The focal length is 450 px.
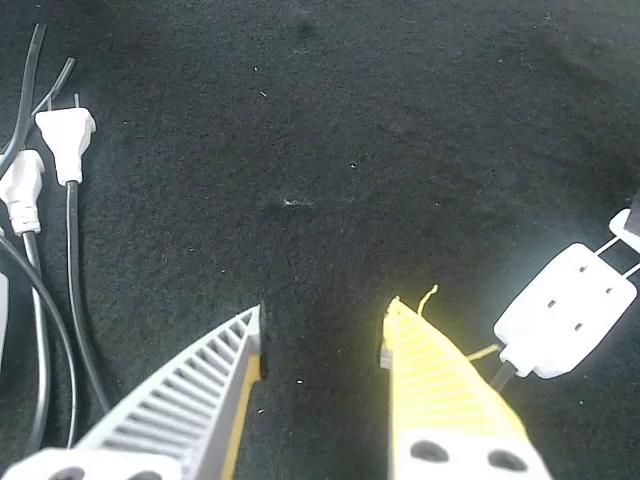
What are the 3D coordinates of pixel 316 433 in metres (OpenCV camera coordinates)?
(0.003, 0.073, 0.167)

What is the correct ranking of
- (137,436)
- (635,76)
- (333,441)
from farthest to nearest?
(635,76) → (333,441) → (137,436)

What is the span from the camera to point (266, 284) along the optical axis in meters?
0.195

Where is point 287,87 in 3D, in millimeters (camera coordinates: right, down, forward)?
(-12, -83, 258)

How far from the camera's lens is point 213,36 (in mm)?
277

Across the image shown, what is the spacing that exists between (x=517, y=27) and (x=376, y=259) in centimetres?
20.2

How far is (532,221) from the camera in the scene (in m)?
0.219

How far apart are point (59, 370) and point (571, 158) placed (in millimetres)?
259

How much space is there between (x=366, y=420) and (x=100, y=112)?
0.655 ft

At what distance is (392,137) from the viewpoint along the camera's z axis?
9.54 inches

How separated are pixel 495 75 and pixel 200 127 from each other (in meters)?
0.175

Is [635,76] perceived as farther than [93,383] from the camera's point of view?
Yes

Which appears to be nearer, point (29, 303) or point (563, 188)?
point (29, 303)

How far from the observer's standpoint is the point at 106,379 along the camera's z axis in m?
0.172

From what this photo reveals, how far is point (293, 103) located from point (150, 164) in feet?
0.274

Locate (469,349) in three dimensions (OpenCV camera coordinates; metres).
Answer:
(0.065, 0.047, 0.186)

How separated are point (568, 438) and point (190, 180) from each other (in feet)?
0.630

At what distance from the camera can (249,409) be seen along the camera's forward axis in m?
0.169

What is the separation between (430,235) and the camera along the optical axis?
0.212 metres

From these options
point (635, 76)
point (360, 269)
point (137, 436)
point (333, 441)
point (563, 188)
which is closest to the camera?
point (137, 436)

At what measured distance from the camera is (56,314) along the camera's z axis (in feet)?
0.585

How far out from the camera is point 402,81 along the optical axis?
0.870ft

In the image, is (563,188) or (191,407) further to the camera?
(563,188)
